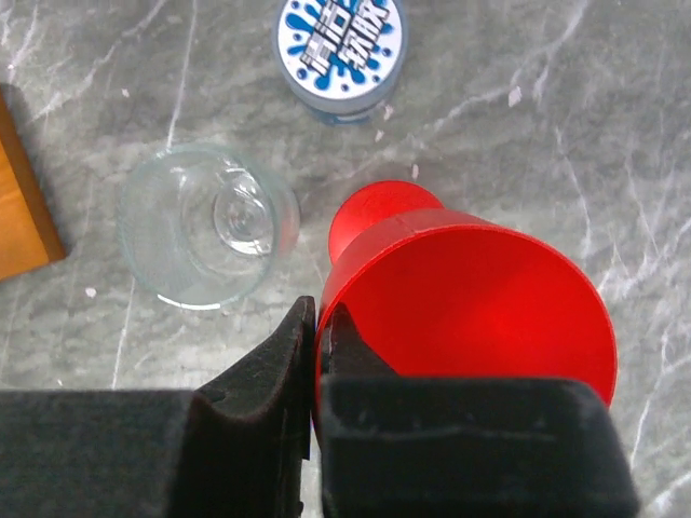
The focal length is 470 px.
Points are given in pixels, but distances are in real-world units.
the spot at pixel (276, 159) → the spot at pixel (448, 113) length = 110 mm.
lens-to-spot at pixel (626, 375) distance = 309 mm.
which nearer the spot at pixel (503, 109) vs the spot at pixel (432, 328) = The spot at pixel (432, 328).
